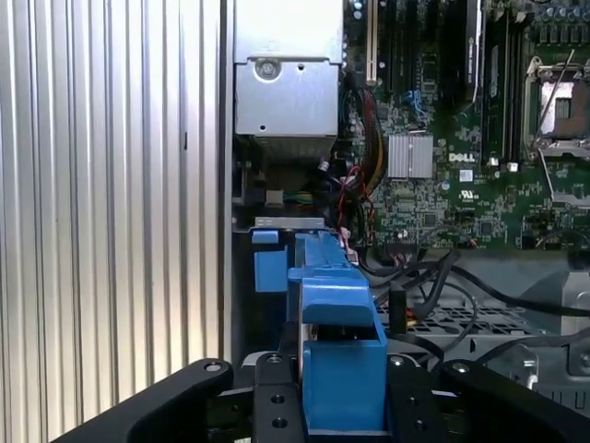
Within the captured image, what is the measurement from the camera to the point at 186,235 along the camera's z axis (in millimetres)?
392

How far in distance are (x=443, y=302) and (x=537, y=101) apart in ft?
0.73

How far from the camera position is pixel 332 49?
22.0 cm

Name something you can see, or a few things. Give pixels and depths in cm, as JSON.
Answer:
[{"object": "blue carrier", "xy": [336, 315], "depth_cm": 9.6}]

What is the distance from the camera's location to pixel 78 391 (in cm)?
39.5

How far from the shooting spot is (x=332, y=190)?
0.32m

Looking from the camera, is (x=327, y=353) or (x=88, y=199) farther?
(x=88, y=199)

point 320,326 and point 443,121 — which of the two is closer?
point 320,326

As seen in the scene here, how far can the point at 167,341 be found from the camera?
0.40m

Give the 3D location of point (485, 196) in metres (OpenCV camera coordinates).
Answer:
(0.195, -0.031, 0.369)

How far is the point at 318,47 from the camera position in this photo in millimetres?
220

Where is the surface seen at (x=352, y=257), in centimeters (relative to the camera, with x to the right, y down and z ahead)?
(5.2, 2.8, 32.5)

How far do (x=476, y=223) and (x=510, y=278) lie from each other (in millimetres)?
73

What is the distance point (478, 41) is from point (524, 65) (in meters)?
0.10

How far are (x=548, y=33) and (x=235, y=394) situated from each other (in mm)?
444

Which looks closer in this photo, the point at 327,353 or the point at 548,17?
the point at 327,353

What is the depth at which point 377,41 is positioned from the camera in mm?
359

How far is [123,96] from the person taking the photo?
0.38 metres
